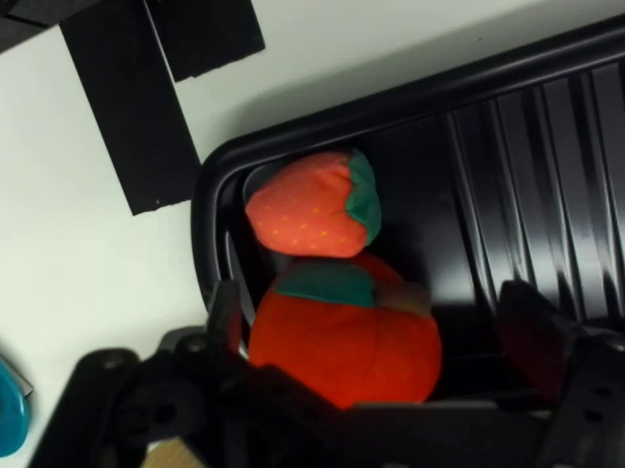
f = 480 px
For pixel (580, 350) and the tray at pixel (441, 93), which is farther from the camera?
The tray at pixel (441, 93).
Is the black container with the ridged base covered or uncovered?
Uncovered
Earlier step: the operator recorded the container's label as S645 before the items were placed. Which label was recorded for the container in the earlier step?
The label recorded for the container was S645.
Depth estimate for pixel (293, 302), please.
7.6 inches.
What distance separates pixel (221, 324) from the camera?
4.9 inches.
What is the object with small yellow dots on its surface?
It is a soft toy strawberry.
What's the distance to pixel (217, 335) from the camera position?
4.7 inches.
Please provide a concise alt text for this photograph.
Two plush toys rest at one end of a ridged black container on a white surface, viewed from above a gripper.
